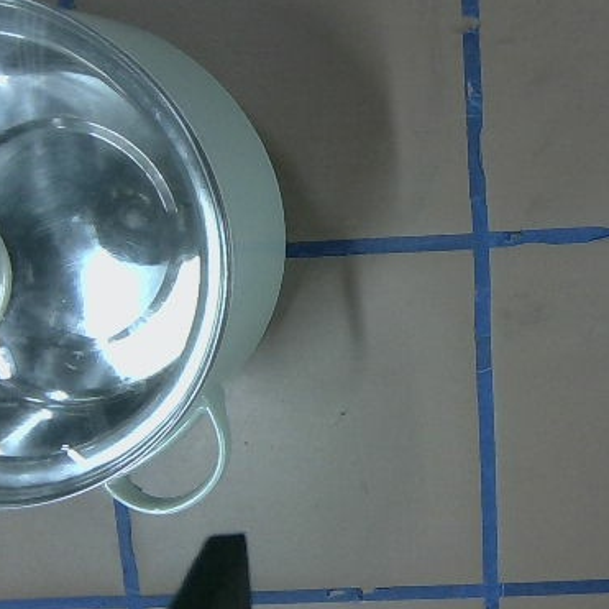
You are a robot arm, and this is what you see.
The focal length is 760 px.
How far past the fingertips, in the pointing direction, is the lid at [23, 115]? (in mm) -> approximately 235 millimetres
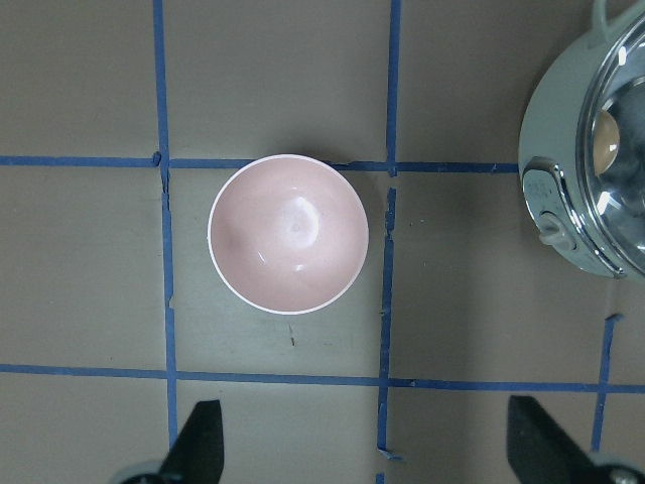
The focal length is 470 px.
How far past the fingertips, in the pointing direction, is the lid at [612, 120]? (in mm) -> approximately 265 millimetres
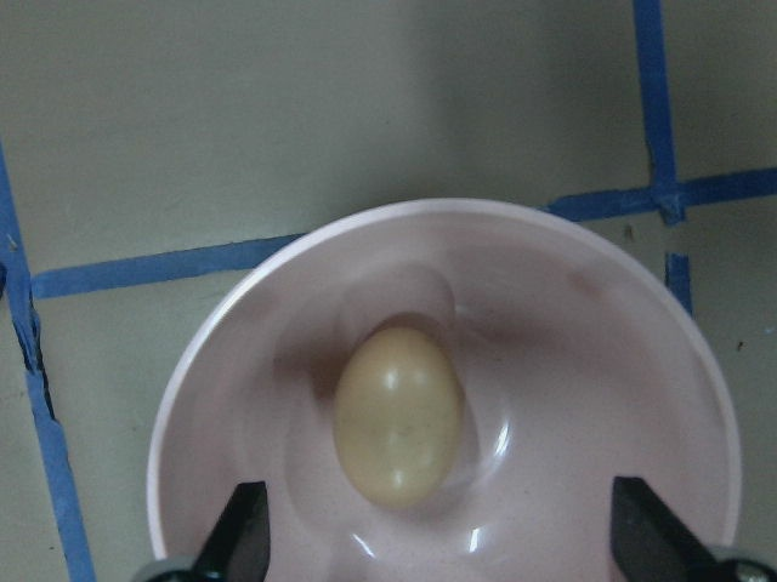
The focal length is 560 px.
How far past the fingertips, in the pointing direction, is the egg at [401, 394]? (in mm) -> approximately 15 millimetres
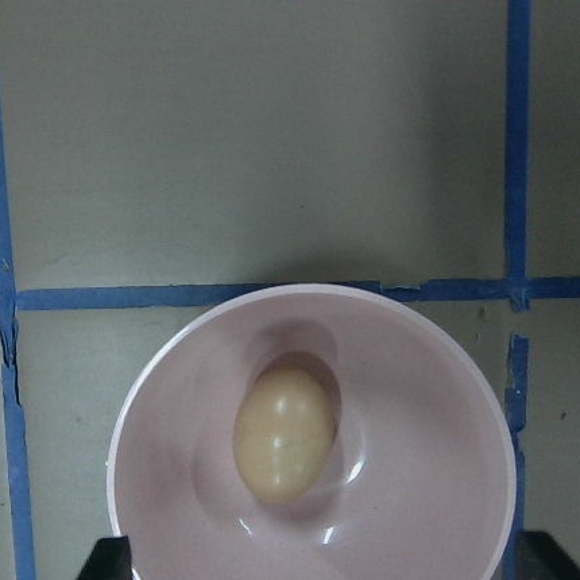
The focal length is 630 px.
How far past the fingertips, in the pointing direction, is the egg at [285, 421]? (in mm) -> approximately 99 millimetres
